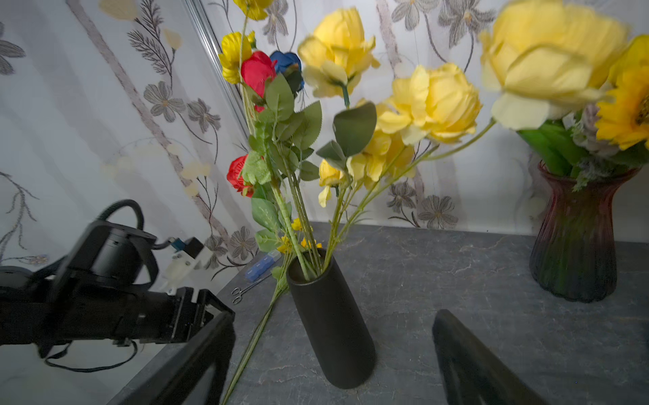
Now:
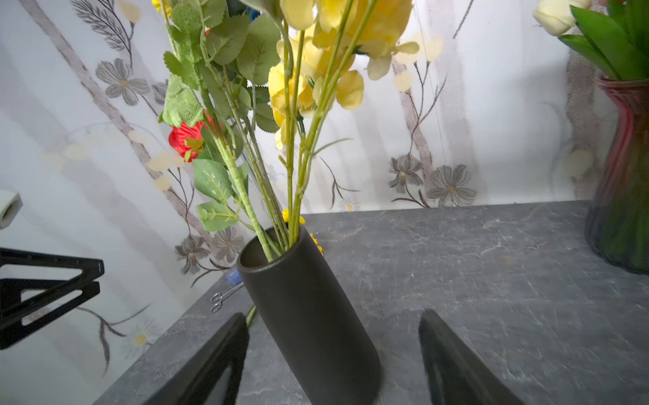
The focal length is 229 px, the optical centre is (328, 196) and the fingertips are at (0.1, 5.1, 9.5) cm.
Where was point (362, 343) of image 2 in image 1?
[366, 337]
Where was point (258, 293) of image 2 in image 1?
[301, 300]
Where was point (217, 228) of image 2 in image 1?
[268, 250]
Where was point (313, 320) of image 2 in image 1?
[335, 319]
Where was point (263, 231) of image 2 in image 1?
[301, 253]
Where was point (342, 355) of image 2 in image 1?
[352, 343]
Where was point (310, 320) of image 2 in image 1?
[334, 319]
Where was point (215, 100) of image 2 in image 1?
[276, 163]
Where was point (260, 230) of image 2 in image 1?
[300, 253]
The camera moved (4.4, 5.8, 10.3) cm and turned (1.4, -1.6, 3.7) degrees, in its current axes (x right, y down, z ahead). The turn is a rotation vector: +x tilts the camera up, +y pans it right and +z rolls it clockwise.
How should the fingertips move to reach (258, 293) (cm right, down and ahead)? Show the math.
In image 1: (301, 300)
Lens distortion: small
Without the rotation = (301, 300) rotated by (-1.4, 1.6, -3.7) degrees = (314, 308)
Parallax in x = 314 - 258 = 56 px
Pixels from centre = 314 - 328 = -14 px
Depth = (focal length * move right - pixels from centre * move ahead) / parallax = (229 * 4.4 - (-14) * 10.3) / 56 = (1007.6 - (-144.2)) / 56 = 1151.8 / 56 = 20.6 cm
Right of the camera: about -6.3 cm
Down from the camera: about 8.1 cm
Offset = (right, down, depth) - fingertips = (-6.3, 8.1, 20.6) - (0.1, 5.1, 9.5) = (-6.4, 3.0, 11.1) cm
Would the fingertips close on that exact spot? no
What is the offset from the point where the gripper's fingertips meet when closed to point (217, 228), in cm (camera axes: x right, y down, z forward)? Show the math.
In image 1: (268, 250)
Lens distortion: small
Without the rotation = (268, 250) rotated by (-1.4, 1.6, -3.7) degrees = (278, 259)
Parallax in x = 278 - 217 = 61 px
Pixels from centre = 278 - 328 = -50 px
Depth = (focal length * move right - pixels from centre * move ahead) / parallax = (229 * 4.4 - (-50) * 10.3) / 61 = (1007.6 - (-515)) / 61 = 1522.6 / 61 = 25.0 cm
Right of the camera: about -12.2 cm
Down from the camera: about 3.2 cm
Offset = (right, down, depth) - fingertips = (-12.2, 3.2, 25.0) - (0.1, 5.1, 9.5) = (-12.3, -1.9, 15.5) cm
Would the fingertips close on that exact spot? no
